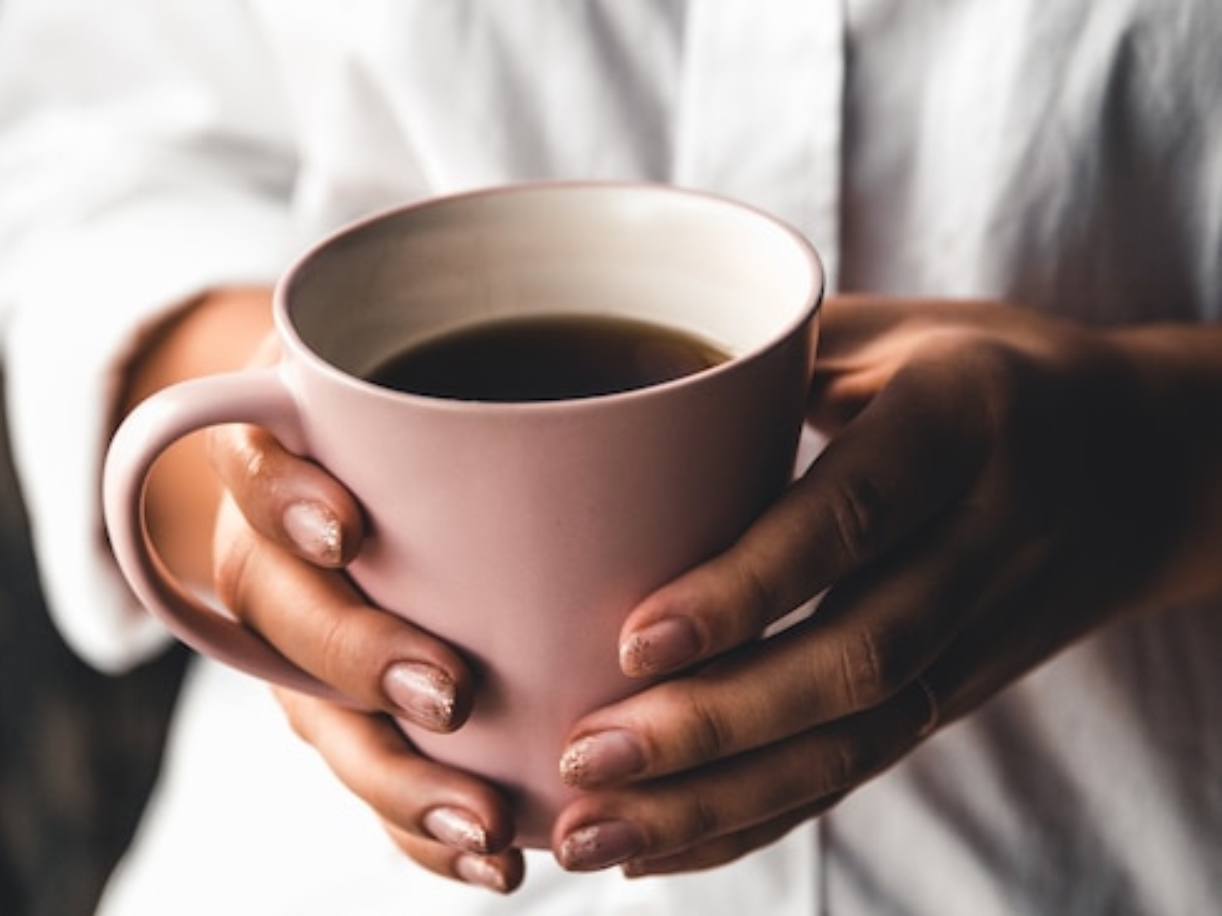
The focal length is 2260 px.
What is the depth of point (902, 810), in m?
0.513
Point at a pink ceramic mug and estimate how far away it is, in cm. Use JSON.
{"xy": [513, 474], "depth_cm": 36.1}
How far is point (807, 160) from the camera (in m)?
0.508
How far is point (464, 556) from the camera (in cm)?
37.6
